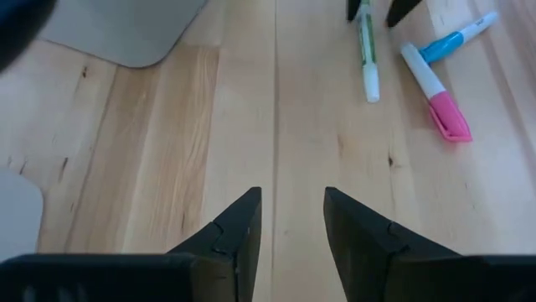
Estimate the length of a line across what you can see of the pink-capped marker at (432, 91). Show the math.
Actual size: about 8.2 cm
Endpoints: (405, 45), (461, 141)
Apparent size = sqrt((461 - 405)^2 + (141 - 45)^2) = 111 px
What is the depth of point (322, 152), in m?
0.180
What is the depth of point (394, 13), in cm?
20.7
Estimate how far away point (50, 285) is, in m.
0.036
